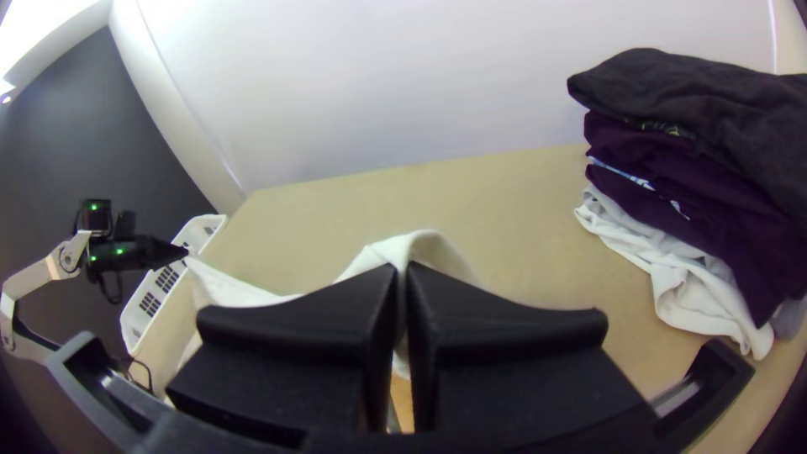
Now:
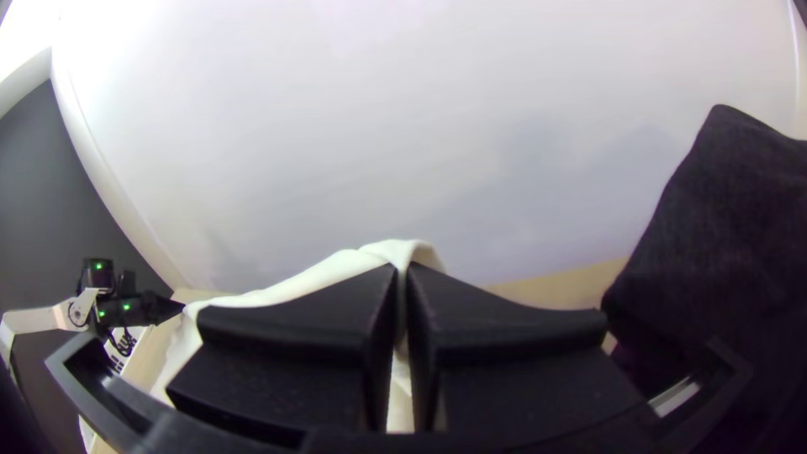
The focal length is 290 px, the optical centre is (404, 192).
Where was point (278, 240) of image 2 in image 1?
[373, 139]
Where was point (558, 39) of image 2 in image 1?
[576, 12]
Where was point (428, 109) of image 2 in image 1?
[498, 46]
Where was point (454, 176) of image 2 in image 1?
[511, 89]
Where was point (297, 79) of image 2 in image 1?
[414, 20]
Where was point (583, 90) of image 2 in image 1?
[591, 43]
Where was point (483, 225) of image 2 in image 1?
[528, 127]
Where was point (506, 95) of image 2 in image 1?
[545, 42]
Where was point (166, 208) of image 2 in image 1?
[260, 121]
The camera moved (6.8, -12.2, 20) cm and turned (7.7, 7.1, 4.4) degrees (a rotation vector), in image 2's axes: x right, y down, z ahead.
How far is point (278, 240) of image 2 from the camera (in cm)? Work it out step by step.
Same point in image 1: (373, 139)
Lens distortion: too large to triangulate
Depth by eye ≈ 51.7 cm
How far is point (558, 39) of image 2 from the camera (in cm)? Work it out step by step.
Same point in image 1: (576, 12)
Lens distortion: too large to triangulate
Depth by eye ≈ 24.0 cm
